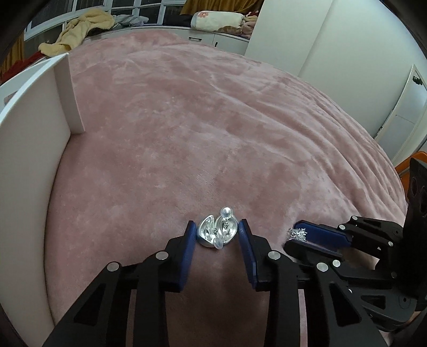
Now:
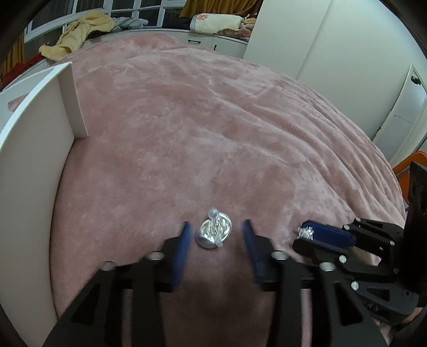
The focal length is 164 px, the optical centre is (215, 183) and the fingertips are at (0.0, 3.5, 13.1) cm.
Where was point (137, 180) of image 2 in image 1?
[136, 178]
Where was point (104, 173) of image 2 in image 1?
[100, 171]
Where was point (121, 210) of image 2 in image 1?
[118, 211]
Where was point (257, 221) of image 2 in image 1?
[263, 224]
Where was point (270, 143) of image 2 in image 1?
[275, 140]
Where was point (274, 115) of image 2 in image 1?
[279, 111]
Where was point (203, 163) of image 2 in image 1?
[206, 160]
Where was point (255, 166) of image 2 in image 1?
[260, 165]
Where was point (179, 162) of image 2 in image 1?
[180, 159]
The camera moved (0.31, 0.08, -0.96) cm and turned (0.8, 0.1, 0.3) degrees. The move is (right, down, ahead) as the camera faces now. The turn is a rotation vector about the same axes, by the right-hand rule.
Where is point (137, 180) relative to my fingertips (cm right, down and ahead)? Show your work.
Same point in image 1: (136, 178)
Lens distortion: small
Corrected for the turn = (136, 178) rotated by (-0.8, -0.1, -0.3) degrees = (136, 181)
Shift in x = 136 − 137 = -1 px, too small to triangulate
Estimated depth ≈ 13.5 cm
Right of the camera ≈ -7.0 cm
Down from the camera ≈ -0.4 cm
Offset = (right, down, depth) − fingertips = (-7.0, -0.4, 13.5) − (0.0, 3.5, 13.1) = (-7.0, -3.9, 0.4) cm
Is that point where the fingertips would close? no
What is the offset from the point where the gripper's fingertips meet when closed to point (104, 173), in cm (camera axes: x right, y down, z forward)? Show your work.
Same point in image 1: (100, 171)
Lens distortion: too large to triangulate
Estimated depth ≈ 12.8 cm
Right of the camera ≈ -10.4 cm
Down from the camera ≈ -1.0 cm
Offset = (right, down, depth) − fingertips = (-10.4, -1.0, 12.8) − (0.0, 3.5, 13.1) = (-10.4, -4.5, -0.3) cm
Is that point where the fingertips would close? no
